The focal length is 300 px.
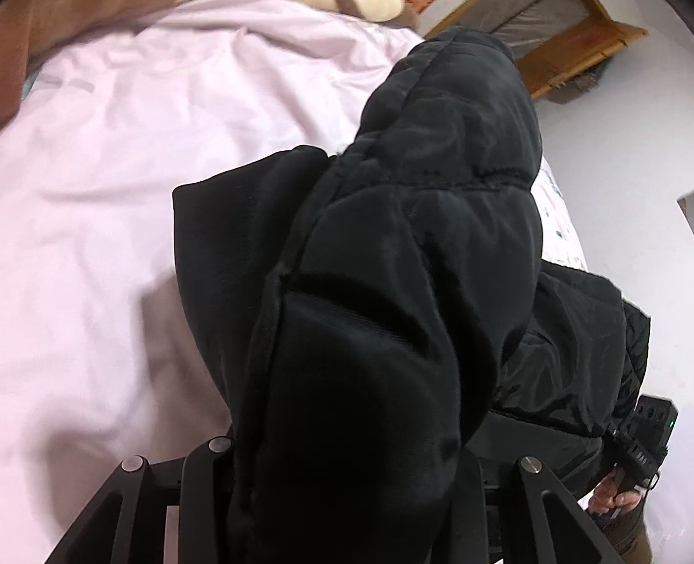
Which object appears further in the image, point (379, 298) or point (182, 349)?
point (182, 349)

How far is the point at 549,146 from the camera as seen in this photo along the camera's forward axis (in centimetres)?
181.0

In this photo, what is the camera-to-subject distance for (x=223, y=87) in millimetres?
235

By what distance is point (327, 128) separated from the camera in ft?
0.911

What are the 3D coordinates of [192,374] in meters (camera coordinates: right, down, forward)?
(-0.090, 0.052, 0.154)

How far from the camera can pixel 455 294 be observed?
2.99 inches

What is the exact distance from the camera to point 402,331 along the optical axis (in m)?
0.066

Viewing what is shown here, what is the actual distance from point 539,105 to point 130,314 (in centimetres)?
308.4

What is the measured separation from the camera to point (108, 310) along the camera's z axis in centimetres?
13.7

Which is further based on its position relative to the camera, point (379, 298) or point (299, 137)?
point (299, 137)

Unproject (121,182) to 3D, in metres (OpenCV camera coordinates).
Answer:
(-0.159, -0.076, 0.165)

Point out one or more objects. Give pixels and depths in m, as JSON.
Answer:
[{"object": "pale pink floral bedspread", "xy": [92, 260], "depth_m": 0.140}, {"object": "black quilted puffer jacket", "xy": [386, 309], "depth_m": 0.066}]

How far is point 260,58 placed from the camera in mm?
275

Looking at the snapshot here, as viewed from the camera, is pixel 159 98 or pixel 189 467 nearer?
pixel 189 467

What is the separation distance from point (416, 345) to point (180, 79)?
0.315m

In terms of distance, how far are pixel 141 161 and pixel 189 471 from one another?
217 mm

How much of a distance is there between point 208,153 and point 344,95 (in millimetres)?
204

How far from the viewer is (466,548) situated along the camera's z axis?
39mm
